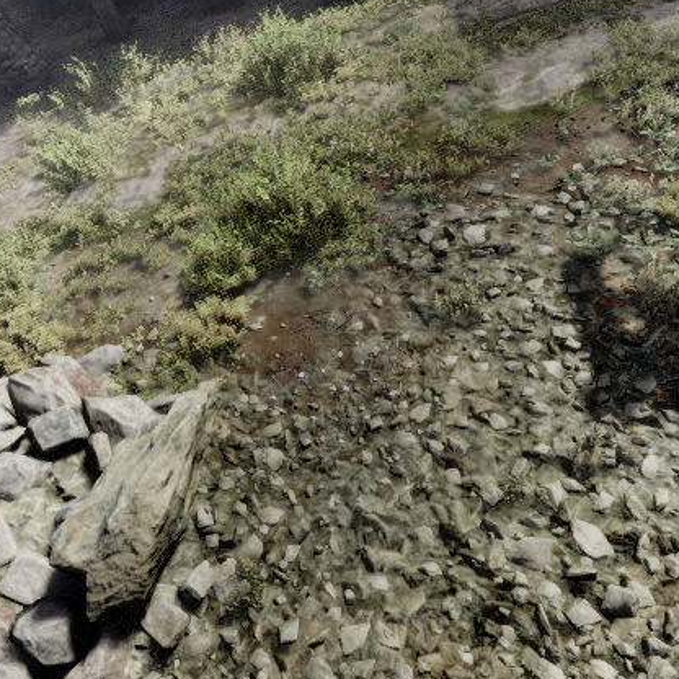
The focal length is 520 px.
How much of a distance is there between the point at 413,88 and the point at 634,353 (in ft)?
15.4

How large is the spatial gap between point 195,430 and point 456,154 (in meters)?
4.71

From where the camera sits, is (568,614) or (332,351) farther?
(332,351)

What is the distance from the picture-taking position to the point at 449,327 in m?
5.05

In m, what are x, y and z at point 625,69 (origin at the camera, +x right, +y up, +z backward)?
(3.51, 3.30, -6.86)

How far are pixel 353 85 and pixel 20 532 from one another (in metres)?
7.19

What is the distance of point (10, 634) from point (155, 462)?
5.23 feet

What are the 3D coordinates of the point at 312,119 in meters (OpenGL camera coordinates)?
(-0.41, 3.11, -7.69)

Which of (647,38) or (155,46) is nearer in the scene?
(647,38)

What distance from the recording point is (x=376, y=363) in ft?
16.3

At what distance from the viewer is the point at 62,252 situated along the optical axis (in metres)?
6.95

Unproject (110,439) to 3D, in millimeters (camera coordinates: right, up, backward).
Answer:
(-2113, -931, -4643)

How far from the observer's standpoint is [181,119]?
27.6ft

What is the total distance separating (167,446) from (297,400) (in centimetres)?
136

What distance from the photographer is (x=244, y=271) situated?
19.5 ft

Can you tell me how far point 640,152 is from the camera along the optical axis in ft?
19.4

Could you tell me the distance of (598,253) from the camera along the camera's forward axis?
17.2ft

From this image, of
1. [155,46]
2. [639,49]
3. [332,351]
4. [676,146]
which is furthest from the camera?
[155,46]

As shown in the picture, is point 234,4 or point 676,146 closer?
point 676,146

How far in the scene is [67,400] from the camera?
4896 millimetres

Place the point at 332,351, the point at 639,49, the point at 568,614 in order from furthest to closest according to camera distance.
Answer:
1. the point at 639,49
2. the point at 332,351
3. the point at 568,614

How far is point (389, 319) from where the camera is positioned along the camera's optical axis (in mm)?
5260

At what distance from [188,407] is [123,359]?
1.68m
